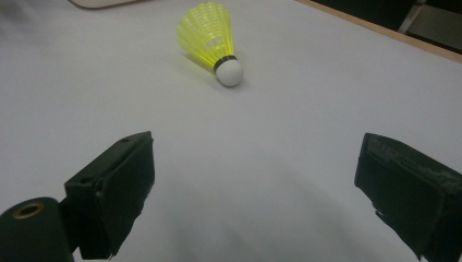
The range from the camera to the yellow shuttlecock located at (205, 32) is 236 mm.
